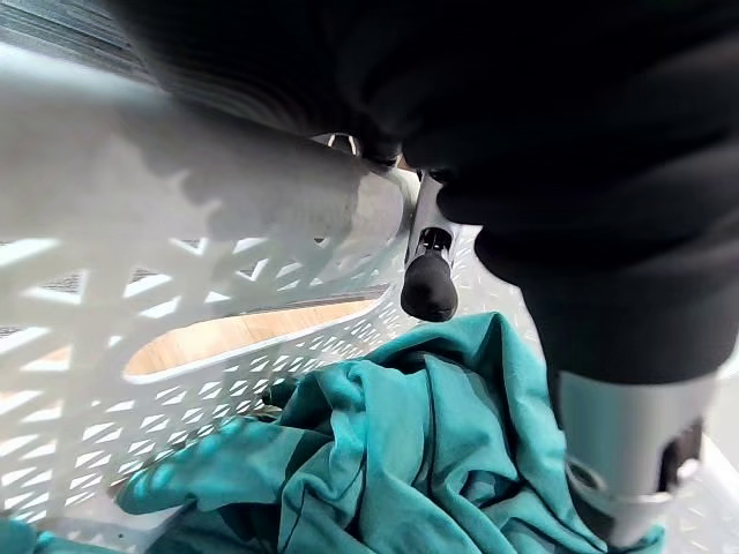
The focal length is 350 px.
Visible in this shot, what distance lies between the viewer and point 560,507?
120mm

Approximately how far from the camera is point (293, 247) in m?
0.093

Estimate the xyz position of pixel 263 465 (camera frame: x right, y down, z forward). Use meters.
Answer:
(-0.043, 0.066, 0.130)

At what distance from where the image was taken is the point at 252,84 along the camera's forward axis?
0.211 feet

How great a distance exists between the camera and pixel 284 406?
0.168 meters

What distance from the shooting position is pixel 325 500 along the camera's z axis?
119 millimetres

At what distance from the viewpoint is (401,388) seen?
136 millimetres

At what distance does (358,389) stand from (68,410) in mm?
84

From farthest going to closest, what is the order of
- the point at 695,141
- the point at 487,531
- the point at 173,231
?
the point at 487,531 → the point at 173,231 → the point at 695,141

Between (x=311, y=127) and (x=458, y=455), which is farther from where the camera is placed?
(x=458, y=455)

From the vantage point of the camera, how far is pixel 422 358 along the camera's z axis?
14.9 centimetres

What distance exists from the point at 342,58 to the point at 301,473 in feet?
0.410

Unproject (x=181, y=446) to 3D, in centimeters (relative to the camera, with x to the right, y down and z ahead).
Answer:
(-7.9, 6.3, 14.1)

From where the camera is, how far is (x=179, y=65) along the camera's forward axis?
0.200 feet

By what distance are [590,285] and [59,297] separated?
81 mm

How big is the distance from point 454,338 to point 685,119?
4.54 inches

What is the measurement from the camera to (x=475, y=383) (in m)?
0.141

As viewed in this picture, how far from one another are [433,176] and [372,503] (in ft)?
0.356

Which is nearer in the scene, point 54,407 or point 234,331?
point 54,407

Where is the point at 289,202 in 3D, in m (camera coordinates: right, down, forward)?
(-0.020, -0.019, 0.078)

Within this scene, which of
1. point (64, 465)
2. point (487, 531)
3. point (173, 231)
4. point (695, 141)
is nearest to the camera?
point (695, 141)

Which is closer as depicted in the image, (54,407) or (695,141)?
(695,141)
